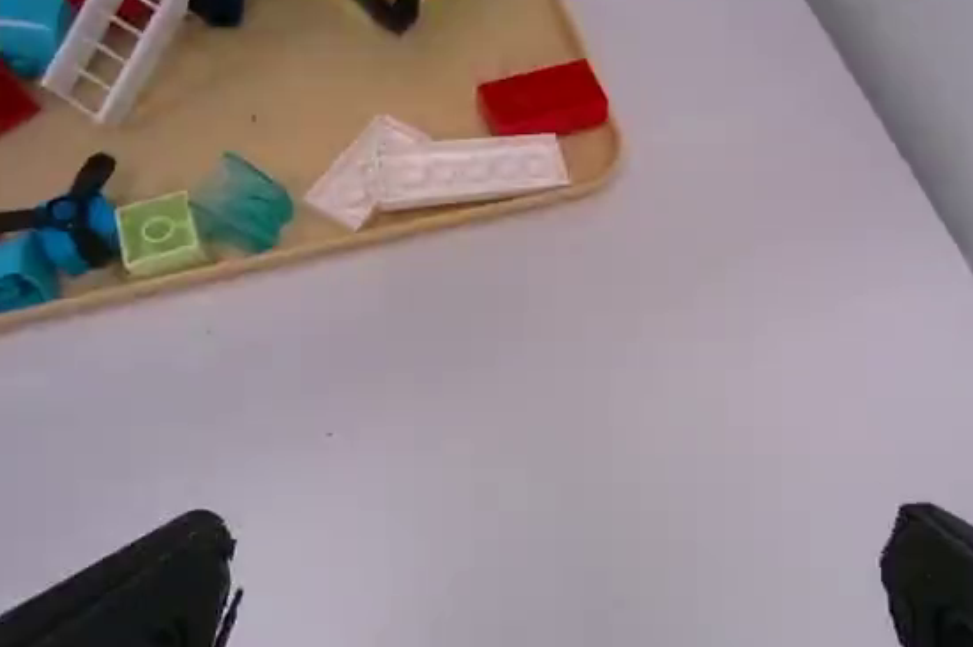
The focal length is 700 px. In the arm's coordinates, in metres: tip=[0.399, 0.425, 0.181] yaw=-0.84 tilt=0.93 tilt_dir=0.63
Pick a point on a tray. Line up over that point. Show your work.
Tray: at (282, 91)
Spot straight below the gripper: (502, 612)
Error right in the picture: about -0.129 m
Error up in the picture: about 0.263 m
Picture right, in the arm's axes = (cos(yaw), sin(yaw)) = (cos(-0.84), sin(-0.84)) = (0.667, -0.745)
Picture up, in the arm's axes = (-sin(yaw), cos(yaw)) = (0.745, 0.667)
Move = error right * picture right + error up * picture up = -0.129 * (0.667, -0.745) + 0.263 * (0.745, 0.667) = (0.110, 0.272) m
New position = tip + move = (0.399, 0.425) + (0.110, 0.272) = (0.509, 0.697) m
Distance to move = sqrt(0.110^2 + 0.272^2) = 0.293 m
Lined up before the move (within 0.02 m)? 0.293 >= 0.02, so no
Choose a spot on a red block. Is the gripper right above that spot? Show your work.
Red block: at (558, 99)
Spot straight below the gripper: (502, 612)
Error right in the picture: about 0.022 m
Error up in the picture: about 0.250 m
Picture right, in the arm's axes = (cos(yaw), sin(yaw)) = (cos(-0.84), sin(-0.84)) = (0.667, -0.745)
Picture up, in the arm's axes = (-sin(yaw), cos(yaw)) = (0.745, 0.667)
Move = error right * picture right + error up * picture up = 0.022 * (0.667, -0.745) + 0.250 * (0.745, 0.667) = (0.201, 0.150) m
New position = tip + move = (0.399, 0.425) + (0.201, 0.150) = (0.600, 0.575) m
Distance to move = sqrt(0.201^2 + 0.150^2) = 0.251 m
Lined up (within 0.02 m)? 0.251 >= 0.02, so no
